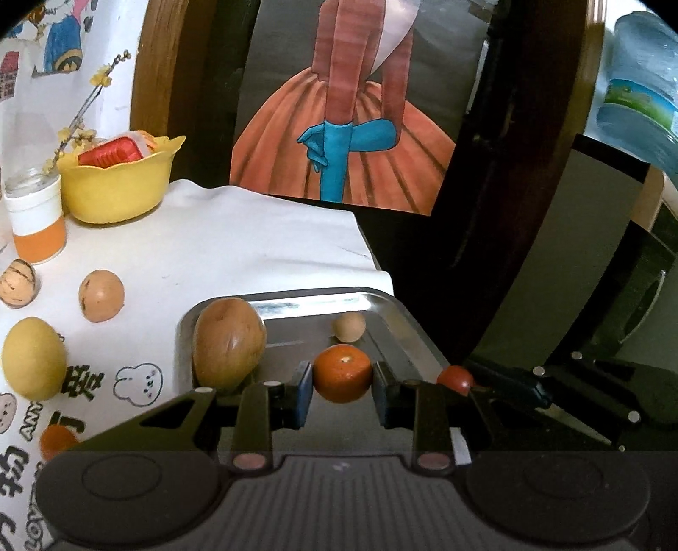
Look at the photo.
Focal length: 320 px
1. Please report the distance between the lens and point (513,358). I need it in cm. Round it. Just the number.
73
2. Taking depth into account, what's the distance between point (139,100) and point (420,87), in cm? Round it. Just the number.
66
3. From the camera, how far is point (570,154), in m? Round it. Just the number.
0.53
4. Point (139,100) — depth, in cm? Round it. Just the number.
38
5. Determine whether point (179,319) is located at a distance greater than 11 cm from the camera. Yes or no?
Yes
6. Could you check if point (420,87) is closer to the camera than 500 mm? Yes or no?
No
